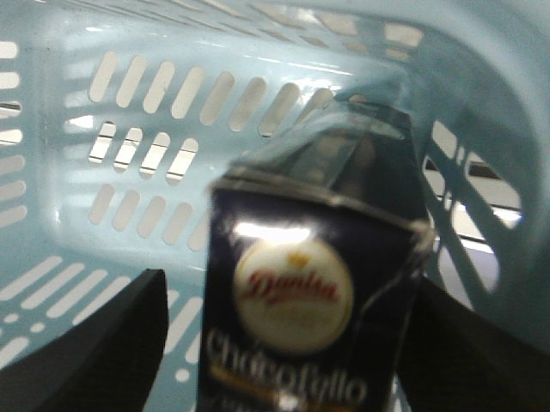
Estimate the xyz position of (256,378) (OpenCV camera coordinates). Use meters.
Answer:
(-0.004, 0.036, 0.082)

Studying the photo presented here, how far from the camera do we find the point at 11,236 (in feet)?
0.837

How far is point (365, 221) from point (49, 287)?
8.99 inches

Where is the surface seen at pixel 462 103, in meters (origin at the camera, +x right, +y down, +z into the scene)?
(0.066, -0.031, 0.151)

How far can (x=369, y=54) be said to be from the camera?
0.200 m

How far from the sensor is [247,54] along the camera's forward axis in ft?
0.699

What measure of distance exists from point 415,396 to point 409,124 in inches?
4.93

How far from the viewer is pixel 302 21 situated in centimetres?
15.8

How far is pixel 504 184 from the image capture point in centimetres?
18.7

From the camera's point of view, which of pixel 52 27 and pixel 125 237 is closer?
pixel 52 27

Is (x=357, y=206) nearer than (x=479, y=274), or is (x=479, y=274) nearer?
(x=357, y=206)

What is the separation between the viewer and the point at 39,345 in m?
0.207

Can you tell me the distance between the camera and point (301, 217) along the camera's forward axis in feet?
0.238

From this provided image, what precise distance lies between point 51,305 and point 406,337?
20.0cm

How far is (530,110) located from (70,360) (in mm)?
104

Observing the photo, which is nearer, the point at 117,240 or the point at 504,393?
the point at 504,393

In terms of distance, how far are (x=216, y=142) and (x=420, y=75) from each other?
0.108m

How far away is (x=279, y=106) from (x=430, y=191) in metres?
0.085

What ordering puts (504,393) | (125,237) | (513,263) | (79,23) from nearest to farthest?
(504,393) → (513,263) → (79,23) → (125,237)

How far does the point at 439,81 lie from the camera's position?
0.176 meters

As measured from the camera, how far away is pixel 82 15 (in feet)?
0.757

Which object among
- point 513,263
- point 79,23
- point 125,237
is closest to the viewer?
point 513,263

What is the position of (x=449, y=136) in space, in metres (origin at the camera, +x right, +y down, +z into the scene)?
(0.074, -0.024, 0.181)
